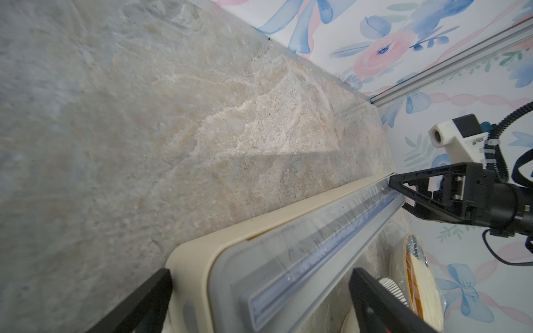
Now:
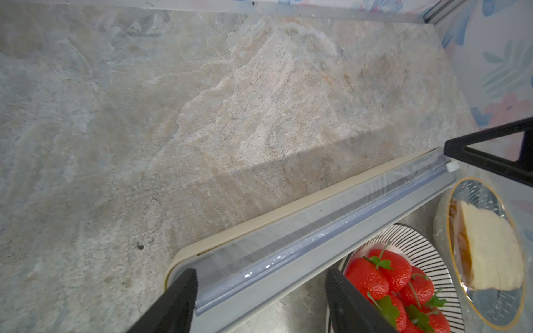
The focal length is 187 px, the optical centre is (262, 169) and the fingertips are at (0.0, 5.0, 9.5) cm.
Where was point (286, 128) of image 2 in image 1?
[297, 168]
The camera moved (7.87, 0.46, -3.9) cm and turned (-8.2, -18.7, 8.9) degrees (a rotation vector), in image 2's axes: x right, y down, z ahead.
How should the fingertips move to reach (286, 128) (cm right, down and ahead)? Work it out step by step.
In image 1: (297, 168)
Lens distortion: small
Corrected for the turn = (297, 168) rotated by (8.2, 18.7, -8.9) degrees = (365, 128)
Parallax in x = 365 − 286 = 79 px
Pixels from centre = 365 − 262 = 103 px
Depth = (focal length × move right − pixels from centre × move ahead) ÷ parallax = (187 × 7.87 − 103 × (-3.9)) ÷ 79 = (1471.69 − (-401.7)) ÷ 79 = 1873.39 ÷ 79 = 23.7 cm
Right of the camera ≈ 3.0 cm
Down from the camera ≈ -4.8 cm
Offset = (right, down, depth) − fingertips = (3.0, -4.8, 23.7) − (0.0, 5.0, 9.5) = (3.0, -9.8, 14.2) cm
Between the fingers? no
